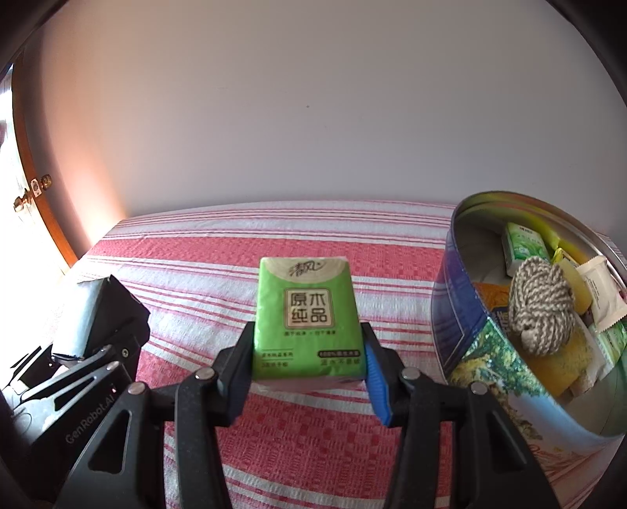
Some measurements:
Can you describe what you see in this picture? A green pack with Chinese writing is between the black gripper fingers above a red and white striped cloth, with an open round tin of assorted items to the right and a plain pale wall behind.
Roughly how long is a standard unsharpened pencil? A standard unsharpened pencil is about 19 centimetres long.
Can you estimate how far the black box located at column 106, row 317 is from the round tin located at column 463, row 298 in centimeters? No need to be exact. Tell me briefly. The distance is about 20 centimetres.
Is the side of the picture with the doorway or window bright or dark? Bright
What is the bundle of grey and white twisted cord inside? The round metal tin
